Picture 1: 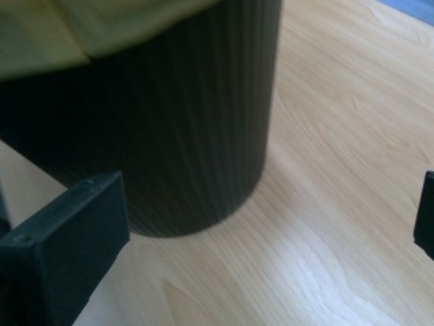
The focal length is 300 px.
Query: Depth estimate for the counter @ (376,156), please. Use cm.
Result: 30.2 centimetres.
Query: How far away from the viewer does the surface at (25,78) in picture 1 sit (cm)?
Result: 11.5 centimetres.
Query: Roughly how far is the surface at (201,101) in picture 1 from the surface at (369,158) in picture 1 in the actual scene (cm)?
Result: 23.0 centimetres.
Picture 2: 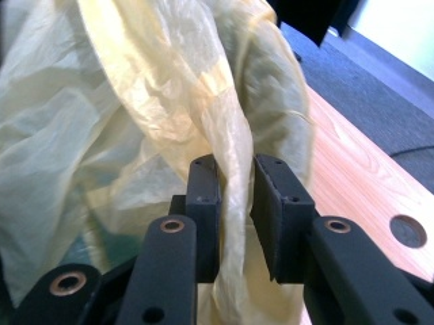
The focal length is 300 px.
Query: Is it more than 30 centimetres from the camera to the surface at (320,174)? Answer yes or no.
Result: Yes.
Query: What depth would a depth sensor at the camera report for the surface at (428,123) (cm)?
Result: 144.6 centimetres.
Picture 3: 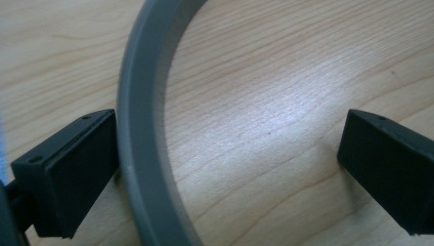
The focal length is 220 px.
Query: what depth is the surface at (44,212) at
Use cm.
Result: 5.7 centimetres.
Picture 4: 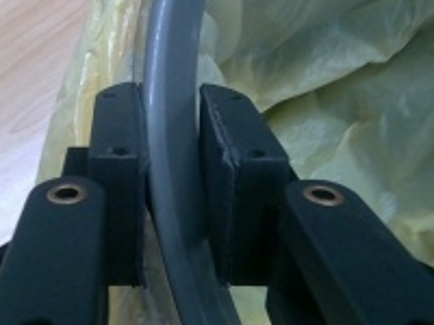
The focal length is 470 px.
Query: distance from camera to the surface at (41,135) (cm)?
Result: 37.4 centimetres.
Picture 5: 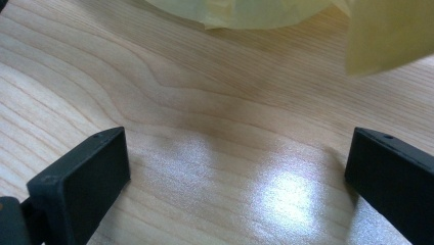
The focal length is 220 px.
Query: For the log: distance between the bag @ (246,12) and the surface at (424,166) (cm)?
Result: 10.8 centimetres.
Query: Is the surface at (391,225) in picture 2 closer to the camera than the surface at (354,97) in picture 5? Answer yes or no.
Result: No.
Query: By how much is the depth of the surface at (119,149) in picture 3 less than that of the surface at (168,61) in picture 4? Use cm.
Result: 2.1 centimetres.
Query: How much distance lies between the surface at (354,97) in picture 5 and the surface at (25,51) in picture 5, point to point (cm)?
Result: 19.0 centimetres.
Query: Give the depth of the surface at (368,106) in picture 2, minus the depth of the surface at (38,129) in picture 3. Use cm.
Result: 139.1 centimetres.
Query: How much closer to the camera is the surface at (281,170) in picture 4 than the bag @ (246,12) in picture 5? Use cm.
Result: 4.3 centimetres.
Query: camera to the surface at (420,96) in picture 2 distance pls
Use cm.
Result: 154.2 centimetres.
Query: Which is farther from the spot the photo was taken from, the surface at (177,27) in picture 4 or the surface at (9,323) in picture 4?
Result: The surface at (177,27) in picture 4.
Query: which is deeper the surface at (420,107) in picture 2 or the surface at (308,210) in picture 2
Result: The surface at (420,107) in picture 2.
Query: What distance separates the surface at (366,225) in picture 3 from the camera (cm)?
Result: 8.8 centimetres.
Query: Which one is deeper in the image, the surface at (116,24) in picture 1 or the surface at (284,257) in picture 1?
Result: The surface at (284,257) in picture 1.
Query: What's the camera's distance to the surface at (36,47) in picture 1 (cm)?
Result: 10.5 centimetres.
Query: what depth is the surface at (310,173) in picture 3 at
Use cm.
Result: 9.5 centimetres.
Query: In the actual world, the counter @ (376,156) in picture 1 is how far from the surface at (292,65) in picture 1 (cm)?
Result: 17.2 centimetres.
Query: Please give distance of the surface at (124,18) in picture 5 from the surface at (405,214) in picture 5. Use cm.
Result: 16.8 centimetres.
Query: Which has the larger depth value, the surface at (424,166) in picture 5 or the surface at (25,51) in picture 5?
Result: The surface at (25,51) in picture 5.
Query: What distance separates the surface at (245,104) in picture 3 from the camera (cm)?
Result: 10.6 centimetres.
